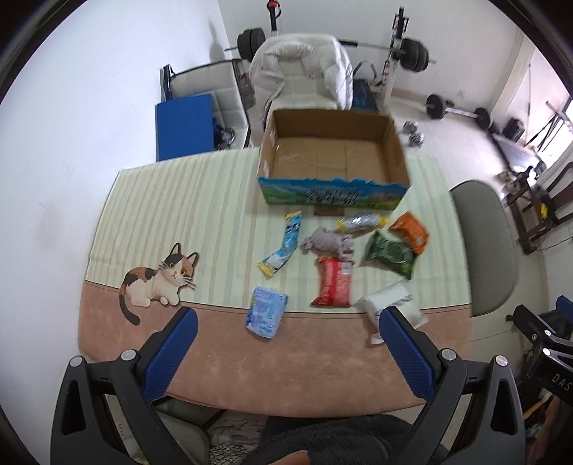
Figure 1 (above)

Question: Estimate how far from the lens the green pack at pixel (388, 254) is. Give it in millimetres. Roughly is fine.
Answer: Maybe 439 millimetres.

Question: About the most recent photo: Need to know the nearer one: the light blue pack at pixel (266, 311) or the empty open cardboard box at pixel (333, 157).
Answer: The light blue pack sits closer.

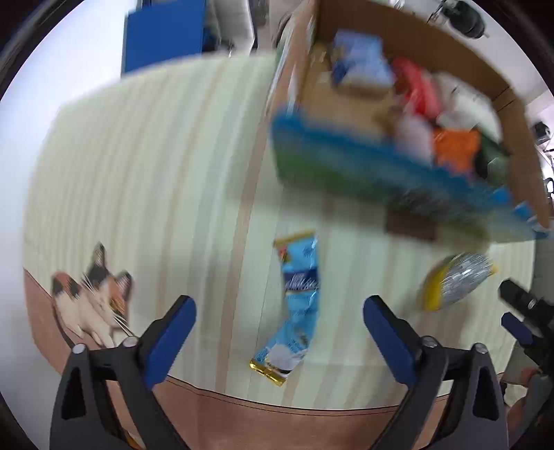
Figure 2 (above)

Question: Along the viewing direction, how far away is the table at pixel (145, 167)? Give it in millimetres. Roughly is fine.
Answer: That's 216 millimetres.

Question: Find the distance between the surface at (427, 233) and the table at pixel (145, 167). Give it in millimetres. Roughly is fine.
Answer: Roughly 341 millimetres in a straight line.

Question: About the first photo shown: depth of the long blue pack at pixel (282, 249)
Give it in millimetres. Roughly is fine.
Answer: Close to 484 millimetres.

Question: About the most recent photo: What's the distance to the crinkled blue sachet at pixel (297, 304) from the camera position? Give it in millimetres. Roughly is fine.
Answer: Around 198 millimetres.

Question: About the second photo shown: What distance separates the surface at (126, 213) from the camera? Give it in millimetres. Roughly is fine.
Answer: Around 214 millimetres.

